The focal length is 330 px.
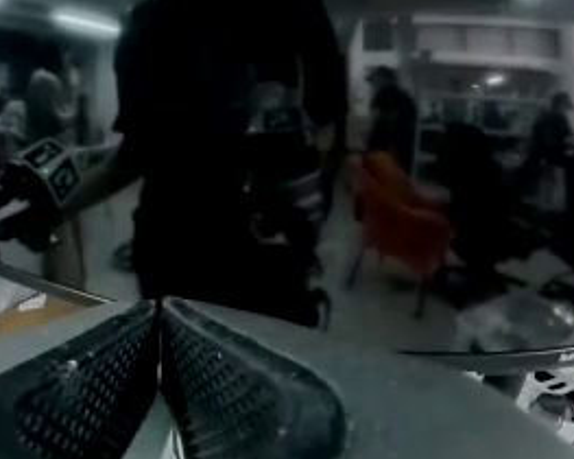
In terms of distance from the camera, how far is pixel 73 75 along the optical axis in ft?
0.632

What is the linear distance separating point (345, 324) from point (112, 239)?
176mm

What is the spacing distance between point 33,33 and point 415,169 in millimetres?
308

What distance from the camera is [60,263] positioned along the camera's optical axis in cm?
23.5

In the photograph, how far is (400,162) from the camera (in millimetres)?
208

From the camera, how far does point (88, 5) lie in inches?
6.99

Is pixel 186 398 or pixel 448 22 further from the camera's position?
pixel 448 22

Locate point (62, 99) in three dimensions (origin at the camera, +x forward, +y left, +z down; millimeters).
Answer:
(198, 169, -96)

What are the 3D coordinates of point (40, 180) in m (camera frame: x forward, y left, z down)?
(0.216, 0.197, -0.031)

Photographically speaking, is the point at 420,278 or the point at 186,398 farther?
the point at 420,278

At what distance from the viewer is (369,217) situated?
0.218m

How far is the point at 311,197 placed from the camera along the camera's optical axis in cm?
21.5

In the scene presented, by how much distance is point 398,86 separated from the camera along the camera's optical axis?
196 mm

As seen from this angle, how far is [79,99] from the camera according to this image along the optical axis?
198 mm

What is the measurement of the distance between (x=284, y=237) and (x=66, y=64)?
8.26 inches

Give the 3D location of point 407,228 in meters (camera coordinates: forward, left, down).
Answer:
(0.218, -0.075, 0.001)

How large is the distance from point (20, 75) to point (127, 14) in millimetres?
116

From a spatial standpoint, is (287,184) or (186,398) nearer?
(186,398)

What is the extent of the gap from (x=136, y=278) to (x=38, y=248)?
9.8 cm

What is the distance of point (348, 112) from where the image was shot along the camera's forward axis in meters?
0.200

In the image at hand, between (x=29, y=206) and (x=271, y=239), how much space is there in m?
0.204
